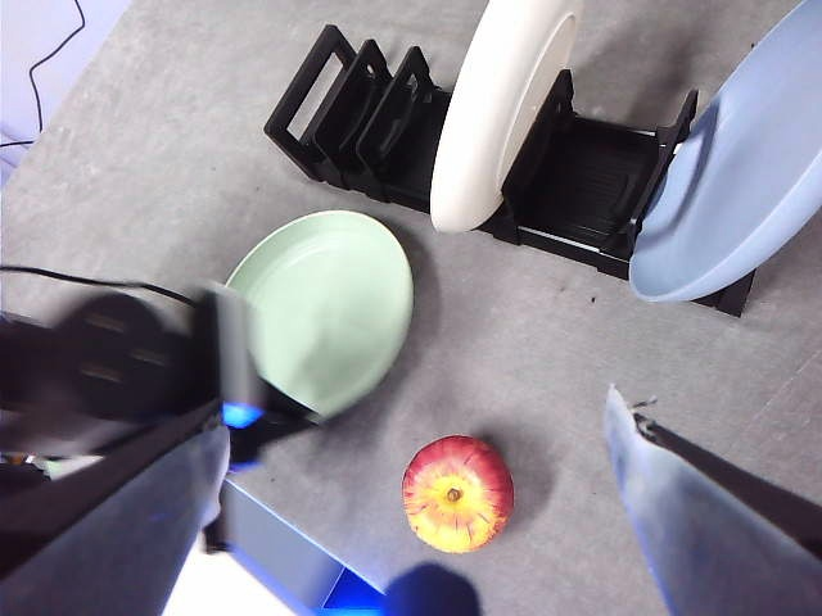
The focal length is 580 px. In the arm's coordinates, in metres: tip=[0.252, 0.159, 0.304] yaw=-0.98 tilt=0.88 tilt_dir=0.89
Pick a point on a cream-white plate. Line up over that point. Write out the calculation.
Cream-white plate: at (501, 104)
Going straight down, the gripper lands at: (566, 529)
Gap right in the image ≈ 0.006 m (measured in the arm's xy plane; from this camera angle, the point appears left of the landing spot)
Gap up in the image ≈ 0.202 m
Image right, in the arm's axes = (cos(yaw), sin(yaw)) = (cos(-0.98), sin(-0.98)) = (0.557, -0.830)
Image up, in the arm's axes = (-sin(yaw), cos(yaw)) = (0.830, 0.557)
Move = gap right · image right + gap up · image up = 0.006 · (0.557, -0.830) + 0.202 · (0.830, 0.557) = (0.171, 0.108) m
New position = tip + move = (0.252, 0.159) + (0.171, 0.108) = (0.423, 0.267) m
Distance to move = √(0.171² + 0.108²) = 0.202 m
Lined up before the move (within 0.02 m)? 0.202 ≥ 0.02, so no
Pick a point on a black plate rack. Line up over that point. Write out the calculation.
Black plate rack: at (374, 122)
Going straight down, the gripper lands at: (566, 529)
Gap right in the image ≈ -0.113 m
Gap up in the image ≈ 0.306 m
Image right, in the arm's axes = (cos(yaw), sin(yaw)) = (cos(-0.98), sin(-0.98)) = (0.557, -0.830)
Image up, in the arm's axes = (-sin(yaw), cos(yaw)) = (0.830, 0.557)
Move = gap right · image right + gap up · image up = -0.113 · (0.557, -0.830) + 0.306 · (0.830, 0.557) = (0.191, 0.264) m
New position = tip + move = (0.252, 0.159) + (0.191, 0.264) = (0.443, 0.423) m
Distance to move = √(0.191² + 0.264²) = 0.326 m
Lined up before the move (within 0.02 m)? 0.326 ≥ 0.02, so no
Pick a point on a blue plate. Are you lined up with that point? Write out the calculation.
Blue plate: at (726, 180)
Going straight down, the gripper lands at: (566, 529)
Gap right in the image ≈ 0.130 m
Gap up in the image ≈ 0.208 m
Image right, in the arm's axes = (cos(yaw), sin(yaw)) = (cos(-0.98), sin(-0.98)) = (0.557, -0.830)
Image up, in the arm's axes = (-sin(yaw), cos(yaw)) = (0.830, 0.557)
Move = gap right · image right + gap up · image up = 0.130 · (0.557, -0.830) + 0.208 · (0.830, 0.557) = (0.245, 0.008) m
New position = tip + move = (0.252, 0.159) + (0.245, 0.008) = (0.497, 0.167) m
Distance to move = √(0.245² + 0.008²) = 0.245 m
Lined up (within 0.02 m)? 0.245 ≥ 0.02, so no
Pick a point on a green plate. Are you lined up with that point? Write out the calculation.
Green plate: at (328, 309)
Going straight down, the gripper lands at: (566, 529)
Gap right in the image ≈ -0.189 m
Gap up in the image ≈ 0.186 m
Image right, in the arm's axes = (cos(yaw), sin(yaw)) = (cos(-0.98), sin(-0.98)) = (0.557, -0.830)
Image up, in the arm's axes = (-sin(yaw), cos(yaw)) = (0.830, 0.557)
Move = gap right · image right + gap up · image up = -0.189 · (0.557, -0.830) + 0.186 · (0.830, 0.557) = (0.049, 0.260) m
New position = tip + move = (0.252, 0.159) + (0.049, 0.260) = (0.301, 0.419) m
Distance to move = √(0.049² + 0.260²) = 0.265 m
Lined up (within 0.02 m)? 0.265 ≥ 0.02, so no
